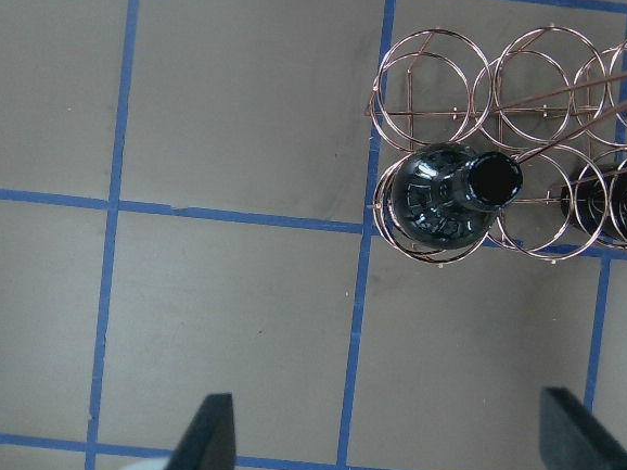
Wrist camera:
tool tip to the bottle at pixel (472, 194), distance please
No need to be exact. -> approx 0.11m
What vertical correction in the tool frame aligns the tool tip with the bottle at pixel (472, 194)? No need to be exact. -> up by 0.06m
